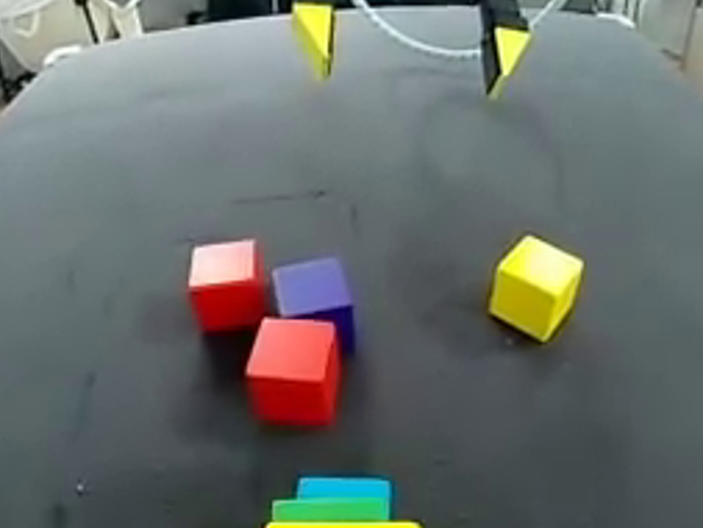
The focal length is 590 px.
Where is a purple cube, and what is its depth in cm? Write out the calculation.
Pixel: (309, 287)
Edge pixels: (278, 315), (352, 302)
Apparent size = √((352 - 278)² + (315 - 302)²) = 75 px
Real size ≈ 3.1 cm
Distance = focal length · real size / apparent size = 590 · 3.1 / 75 = 24.4 cm
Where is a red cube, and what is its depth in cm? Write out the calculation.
Pixel: (293, 370)
Edge pixels: (294, 320), (294, 423)
Apparent size = 423 - 320 = 103 px
Real size ≈ 4.1 cm
Distance = focal length · real size / apparent size = 590 · 4.1 / 103 = 23.5 cm
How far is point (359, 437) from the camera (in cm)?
23.2
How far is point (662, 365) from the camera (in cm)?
24.5
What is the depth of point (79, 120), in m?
0.446
